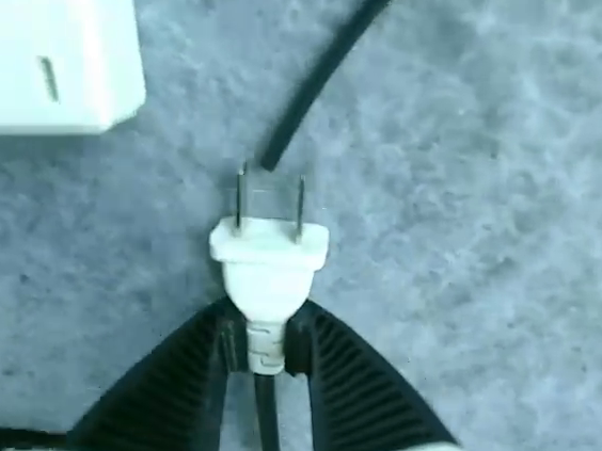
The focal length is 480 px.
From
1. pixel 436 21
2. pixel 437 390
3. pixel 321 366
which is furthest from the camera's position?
pixel 437 390

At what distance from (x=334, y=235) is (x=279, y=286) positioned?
0.054 feet

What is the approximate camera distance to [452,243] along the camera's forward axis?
0.328 ft

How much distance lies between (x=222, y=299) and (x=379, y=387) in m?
0.04

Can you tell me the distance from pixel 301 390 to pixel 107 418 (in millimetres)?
53

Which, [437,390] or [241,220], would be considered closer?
[241,220]

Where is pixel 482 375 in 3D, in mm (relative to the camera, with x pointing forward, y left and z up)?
(120, -45, -38)

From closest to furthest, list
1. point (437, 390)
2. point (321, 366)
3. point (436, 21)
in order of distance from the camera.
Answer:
point (436, 21) < point (321, 366) < point (437, 390)

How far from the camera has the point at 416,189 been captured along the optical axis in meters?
0.09

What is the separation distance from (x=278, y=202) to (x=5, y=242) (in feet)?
0.20

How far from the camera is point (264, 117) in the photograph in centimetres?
8.8

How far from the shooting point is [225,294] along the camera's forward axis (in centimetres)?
10.6

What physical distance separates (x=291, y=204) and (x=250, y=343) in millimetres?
37

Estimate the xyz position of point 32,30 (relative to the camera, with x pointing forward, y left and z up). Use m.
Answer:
(0.069, 0.038, 0.028)

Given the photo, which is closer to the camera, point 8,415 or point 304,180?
point 304,180

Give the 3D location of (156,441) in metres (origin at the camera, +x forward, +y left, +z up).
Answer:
(0.081, 0.024, -0.036)

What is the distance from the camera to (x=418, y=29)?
3.09 inches

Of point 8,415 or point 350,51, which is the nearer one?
point 350,51

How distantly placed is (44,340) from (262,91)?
0.08 metres

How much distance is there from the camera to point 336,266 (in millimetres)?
104

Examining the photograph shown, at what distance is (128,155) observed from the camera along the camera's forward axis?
3.65 inches

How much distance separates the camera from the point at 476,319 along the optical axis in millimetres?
111

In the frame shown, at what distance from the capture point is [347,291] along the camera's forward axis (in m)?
0.11
